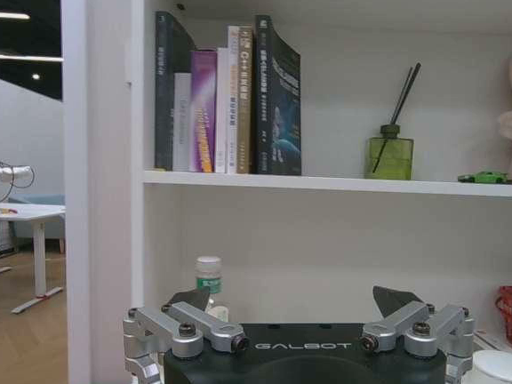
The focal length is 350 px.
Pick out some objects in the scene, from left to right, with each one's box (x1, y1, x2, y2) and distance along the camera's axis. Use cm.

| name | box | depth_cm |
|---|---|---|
| book | [155, 11, 196, 171] | 58.1 |
| book | [172, 73, 191, 171] | 59.2 |
| book | [190, 51, 217, 172] | 57.9 |
| white bottle | [196, 256, 229, 322] | 57.3 |
| book | [214, 48, 230, 173] | 58.0 |
| book | [227, 26, 239, 173] | 55.8 |
| book | [236, 26, 253, 173] | 55.3 |
| book | [254, 15, 301, 175] | 62.0 |
| green glass diffuser bottle | [364, 124, 413, 180] | 73.3 |
| green toy car | [458, 171, 508, 184] | 61.3 |

